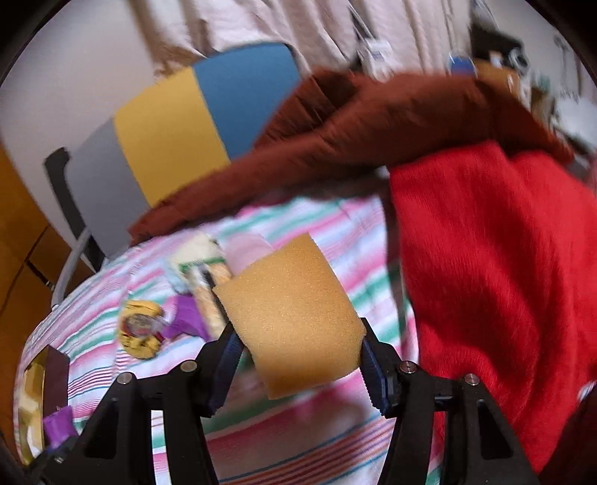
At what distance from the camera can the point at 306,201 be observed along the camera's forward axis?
1.038ft

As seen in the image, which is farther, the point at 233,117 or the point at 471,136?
the point at 233,117

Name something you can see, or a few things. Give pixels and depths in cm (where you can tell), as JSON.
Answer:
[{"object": "pale stick-shaped wrapper", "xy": [209, 298], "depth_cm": 19.1}, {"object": "container", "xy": [56, 380]}, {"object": "red cloth", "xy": [485, 261], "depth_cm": 11.2}, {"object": "orange sponge", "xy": [294, 317], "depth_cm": 9.5}, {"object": "brown cloth", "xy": [373, 123], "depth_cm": 19.5}]

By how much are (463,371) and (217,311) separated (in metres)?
0.192

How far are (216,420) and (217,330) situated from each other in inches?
3.23

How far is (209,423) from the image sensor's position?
0.493ft

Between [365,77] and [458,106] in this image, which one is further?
[365,77]

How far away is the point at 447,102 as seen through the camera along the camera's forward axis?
0.144m

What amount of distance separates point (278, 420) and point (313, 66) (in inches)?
45.40

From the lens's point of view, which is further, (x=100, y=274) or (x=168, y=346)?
(x=100, y=274)

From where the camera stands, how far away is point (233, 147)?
0.757 metres

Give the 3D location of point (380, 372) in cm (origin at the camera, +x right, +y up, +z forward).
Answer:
(2.9, -3.9, 7.0)

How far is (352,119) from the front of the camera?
0.210m

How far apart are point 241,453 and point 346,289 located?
17.6 cm

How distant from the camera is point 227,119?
0.691m

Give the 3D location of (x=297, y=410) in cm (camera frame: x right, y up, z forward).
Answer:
(0.0, -11.5, 14.9)

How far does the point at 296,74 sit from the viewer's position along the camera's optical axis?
2.168 ft

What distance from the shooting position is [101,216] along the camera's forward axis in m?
0.719
